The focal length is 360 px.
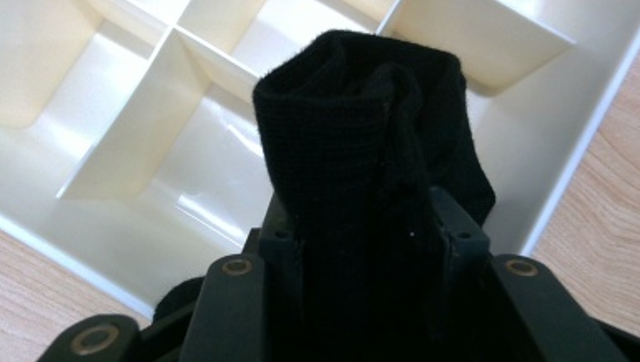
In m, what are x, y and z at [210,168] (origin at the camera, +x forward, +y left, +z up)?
(0.158, 0.048, 0.005)

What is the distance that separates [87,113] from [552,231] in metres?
0.213

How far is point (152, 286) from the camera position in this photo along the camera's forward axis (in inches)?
3.12

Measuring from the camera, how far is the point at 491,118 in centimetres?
15.9

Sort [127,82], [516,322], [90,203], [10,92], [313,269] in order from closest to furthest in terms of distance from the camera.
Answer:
[516,322] < [313,269] < [90,203] < [10,92] < [127,82]

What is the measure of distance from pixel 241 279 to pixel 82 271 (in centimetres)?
4.0

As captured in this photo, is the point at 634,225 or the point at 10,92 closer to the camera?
the point at 10,92

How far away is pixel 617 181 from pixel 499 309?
0.146m

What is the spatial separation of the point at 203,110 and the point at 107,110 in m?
0.042

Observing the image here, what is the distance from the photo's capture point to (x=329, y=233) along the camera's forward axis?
7.5 centimetres

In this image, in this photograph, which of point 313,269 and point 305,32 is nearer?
point 313,269

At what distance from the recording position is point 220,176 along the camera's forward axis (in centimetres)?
15.8

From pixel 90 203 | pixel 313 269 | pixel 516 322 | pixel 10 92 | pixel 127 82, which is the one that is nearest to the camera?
pixel 516 322

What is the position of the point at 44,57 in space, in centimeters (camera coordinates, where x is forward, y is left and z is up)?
(14.5, 11.0, 4.9)

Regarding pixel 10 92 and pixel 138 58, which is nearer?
pixel 10 92

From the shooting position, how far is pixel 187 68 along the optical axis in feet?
0.440

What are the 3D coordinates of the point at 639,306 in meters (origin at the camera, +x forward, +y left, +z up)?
(0.158, -0.143, -0.056)

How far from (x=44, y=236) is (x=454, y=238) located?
0.295 ft

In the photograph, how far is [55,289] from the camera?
0.154 metres

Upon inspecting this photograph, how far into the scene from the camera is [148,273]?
96 millimetres

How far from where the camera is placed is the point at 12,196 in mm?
93

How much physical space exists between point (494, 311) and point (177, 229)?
0.124 m

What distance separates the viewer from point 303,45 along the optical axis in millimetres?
165
